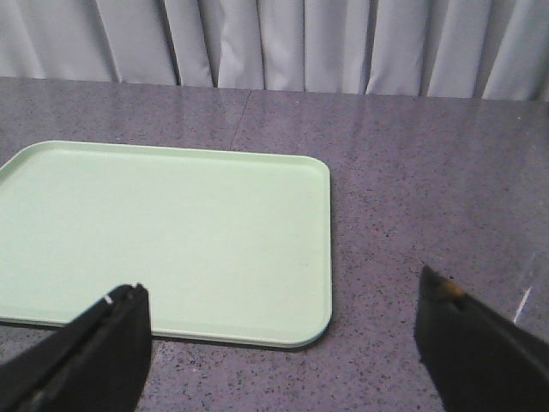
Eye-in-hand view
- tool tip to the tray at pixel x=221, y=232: 304mm
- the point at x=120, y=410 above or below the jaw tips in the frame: below
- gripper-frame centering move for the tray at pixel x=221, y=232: 54mm to the left / 108mm down
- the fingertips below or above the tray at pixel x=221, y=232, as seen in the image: below
